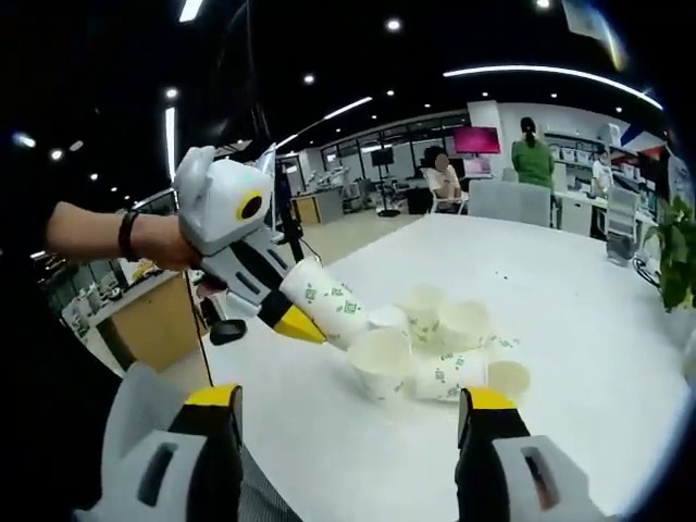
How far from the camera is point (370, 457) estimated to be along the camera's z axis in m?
0.202

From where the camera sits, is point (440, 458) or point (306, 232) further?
point (306, 232)

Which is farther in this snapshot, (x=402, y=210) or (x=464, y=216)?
(x=402, y=210)

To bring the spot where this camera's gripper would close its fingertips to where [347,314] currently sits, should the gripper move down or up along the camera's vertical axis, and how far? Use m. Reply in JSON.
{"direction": "up", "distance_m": 0.023}

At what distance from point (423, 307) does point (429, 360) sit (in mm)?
81

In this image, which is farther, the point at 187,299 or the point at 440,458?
the point at 187,299

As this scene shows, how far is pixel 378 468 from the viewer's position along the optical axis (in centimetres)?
18.7

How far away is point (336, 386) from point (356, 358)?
0.306 ft

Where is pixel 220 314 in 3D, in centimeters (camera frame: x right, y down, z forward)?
(-112.9, 30.4, 175.2)

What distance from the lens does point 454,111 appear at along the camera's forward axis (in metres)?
3.712

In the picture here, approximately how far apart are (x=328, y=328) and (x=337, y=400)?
0.147 metres

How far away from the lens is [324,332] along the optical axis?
0.208 metres

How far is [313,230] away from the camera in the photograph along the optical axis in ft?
14.817

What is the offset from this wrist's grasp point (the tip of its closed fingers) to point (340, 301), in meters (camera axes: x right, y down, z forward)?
(-0.019, -0.035, 0.083)

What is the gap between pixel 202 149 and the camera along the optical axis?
0.431 feet

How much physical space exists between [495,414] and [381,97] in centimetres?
491.3

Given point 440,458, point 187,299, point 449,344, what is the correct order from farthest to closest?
1. point 187,299
2. point 449,344
3. point 440,458

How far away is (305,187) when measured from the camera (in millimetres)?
5258

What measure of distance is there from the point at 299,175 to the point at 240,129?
1.983 metres

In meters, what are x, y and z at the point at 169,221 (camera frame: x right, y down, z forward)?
(-0.185, -0.060, 0.174)

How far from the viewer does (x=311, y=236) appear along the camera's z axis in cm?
407.0

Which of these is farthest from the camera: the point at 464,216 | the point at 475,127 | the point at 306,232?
the point at 306,232

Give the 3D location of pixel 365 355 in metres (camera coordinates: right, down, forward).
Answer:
(0.019, 0.087, 0.255)

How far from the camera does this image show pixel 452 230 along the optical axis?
2.775 ft

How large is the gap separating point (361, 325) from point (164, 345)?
1.954 meters

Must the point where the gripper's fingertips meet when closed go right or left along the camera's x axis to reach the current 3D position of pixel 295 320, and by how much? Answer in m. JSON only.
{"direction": "left", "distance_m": 0.060}

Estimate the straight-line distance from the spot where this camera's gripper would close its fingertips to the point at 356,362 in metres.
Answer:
0.126
